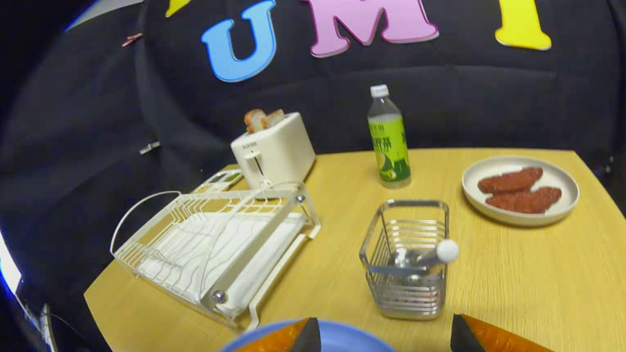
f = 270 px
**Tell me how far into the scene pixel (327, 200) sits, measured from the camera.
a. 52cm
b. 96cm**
a.

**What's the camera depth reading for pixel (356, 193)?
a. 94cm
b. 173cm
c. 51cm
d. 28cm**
c.

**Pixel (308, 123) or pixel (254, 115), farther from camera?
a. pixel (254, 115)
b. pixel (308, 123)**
b.

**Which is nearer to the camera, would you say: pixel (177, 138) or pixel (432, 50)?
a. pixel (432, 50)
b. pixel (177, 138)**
a.

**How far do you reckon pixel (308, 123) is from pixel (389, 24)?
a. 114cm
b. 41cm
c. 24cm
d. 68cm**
b.

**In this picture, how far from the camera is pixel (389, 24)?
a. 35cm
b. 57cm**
b.

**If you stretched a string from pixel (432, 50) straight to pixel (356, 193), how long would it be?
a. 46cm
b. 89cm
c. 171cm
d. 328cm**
a.

